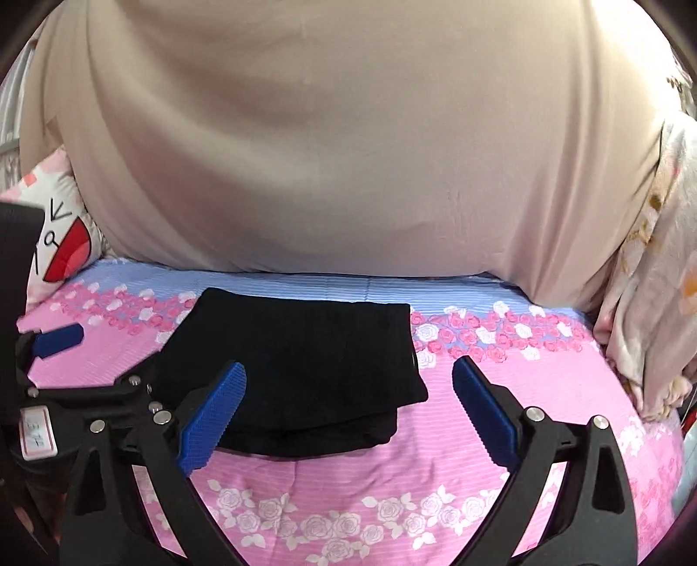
range to the curtain located at (349,139) - 0.277 m
farther of the point at (372,285) and the point at (453,478) - the point at (372,285)
front-most of the point at (157,237), the point at (323,184) - the point at (323,184)
depth difference (the point at (459,192) farther than the point at (240,426)) - 0.114 m
d(the point at (157,237), the curtain located at (349,139)) - 0.408 m
depth at the point at (230,290) - 0.432 m
